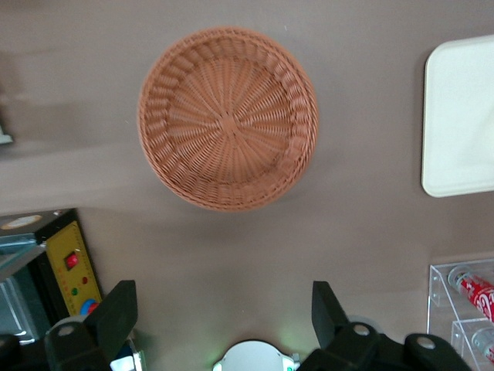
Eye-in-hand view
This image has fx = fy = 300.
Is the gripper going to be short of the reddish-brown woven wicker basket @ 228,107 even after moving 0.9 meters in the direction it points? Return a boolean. False
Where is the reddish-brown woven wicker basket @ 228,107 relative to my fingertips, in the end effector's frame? 0.021 meters left, 0.132 meters up, 0.379 meters forward
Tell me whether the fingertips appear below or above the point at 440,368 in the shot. Above
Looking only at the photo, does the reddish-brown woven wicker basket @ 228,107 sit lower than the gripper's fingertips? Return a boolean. False
